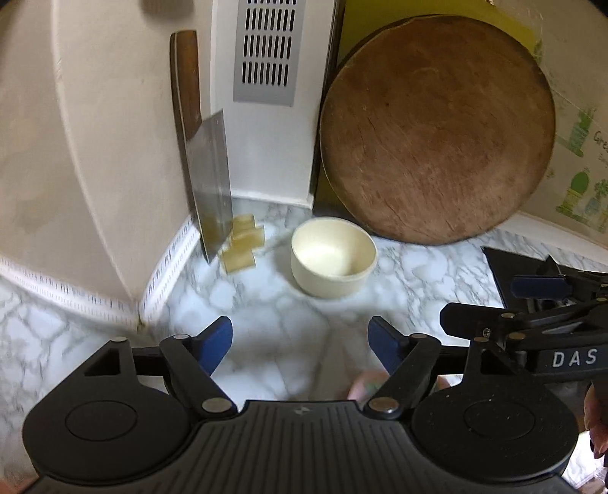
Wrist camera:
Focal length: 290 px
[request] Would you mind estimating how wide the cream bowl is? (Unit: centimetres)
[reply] 11.2
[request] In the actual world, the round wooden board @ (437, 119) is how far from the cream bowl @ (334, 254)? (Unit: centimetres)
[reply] 24.6
